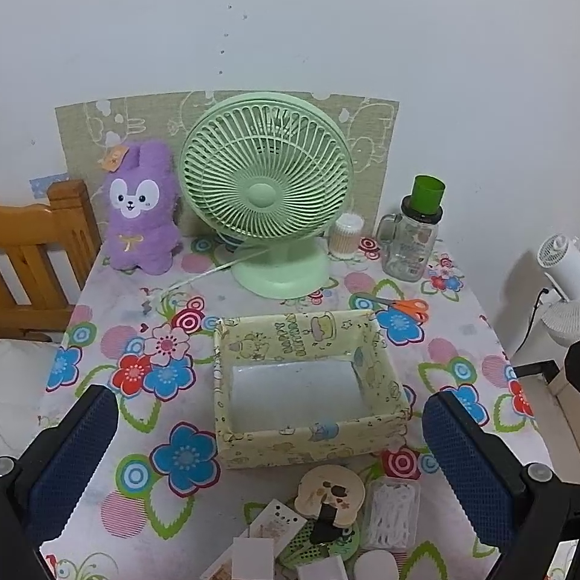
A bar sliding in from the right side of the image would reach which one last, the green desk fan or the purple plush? the purple plush
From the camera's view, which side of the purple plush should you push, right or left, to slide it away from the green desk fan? right
